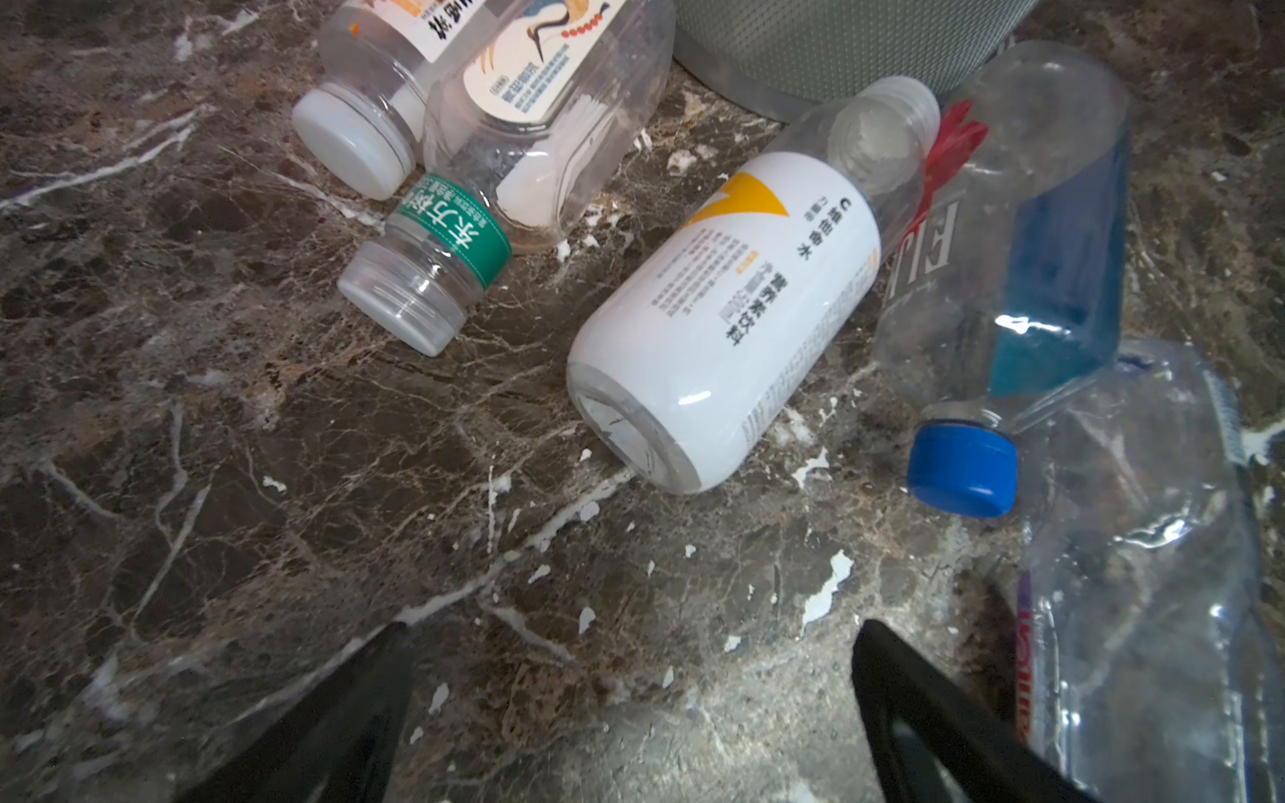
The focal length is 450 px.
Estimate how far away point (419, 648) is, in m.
0.159
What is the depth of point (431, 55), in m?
0.171
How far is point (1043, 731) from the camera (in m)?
0.165
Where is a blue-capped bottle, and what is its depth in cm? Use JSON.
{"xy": [1006, 269], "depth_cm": 15.4}
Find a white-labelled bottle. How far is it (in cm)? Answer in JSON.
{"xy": [693, 355], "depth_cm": 12.3}
